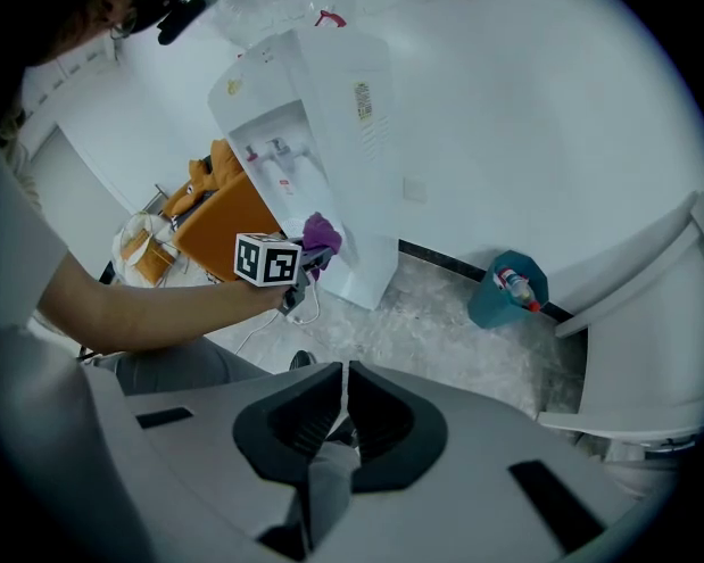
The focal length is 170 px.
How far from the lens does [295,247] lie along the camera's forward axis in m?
0.261

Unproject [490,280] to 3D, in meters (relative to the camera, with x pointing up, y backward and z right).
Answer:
(0.001, -0.484, 0.464)

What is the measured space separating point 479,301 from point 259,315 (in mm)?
1063

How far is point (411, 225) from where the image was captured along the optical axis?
2.366ft

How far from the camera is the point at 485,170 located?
1.207 ft

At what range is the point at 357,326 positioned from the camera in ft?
2.513

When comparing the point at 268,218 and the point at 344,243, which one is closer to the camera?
the point at 344,243

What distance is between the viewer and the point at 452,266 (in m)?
0.781

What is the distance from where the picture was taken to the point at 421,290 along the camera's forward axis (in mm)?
792

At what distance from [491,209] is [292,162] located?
0.599 meters

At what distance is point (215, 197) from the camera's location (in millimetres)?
617

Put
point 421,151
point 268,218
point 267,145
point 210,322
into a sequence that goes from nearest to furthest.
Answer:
point 210,322, point 267,145, point 421,151, point 268,218

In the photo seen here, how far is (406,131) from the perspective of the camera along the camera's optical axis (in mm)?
404

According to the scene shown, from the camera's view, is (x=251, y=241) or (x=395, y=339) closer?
(x=251, y=241)

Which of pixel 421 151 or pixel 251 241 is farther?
pixel 421 151

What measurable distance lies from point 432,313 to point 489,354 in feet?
1.040

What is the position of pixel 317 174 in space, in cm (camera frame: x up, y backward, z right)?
(20.8, -29.7, -6.6)

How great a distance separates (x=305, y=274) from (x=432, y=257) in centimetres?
70.8

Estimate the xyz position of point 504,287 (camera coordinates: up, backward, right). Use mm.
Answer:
(-24, -490, 536)

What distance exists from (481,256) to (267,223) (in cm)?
110.8

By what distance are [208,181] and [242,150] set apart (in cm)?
135.1

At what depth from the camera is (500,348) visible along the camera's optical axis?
59.5cm

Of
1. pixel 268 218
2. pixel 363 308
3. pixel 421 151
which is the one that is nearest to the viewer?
pixel 421 151
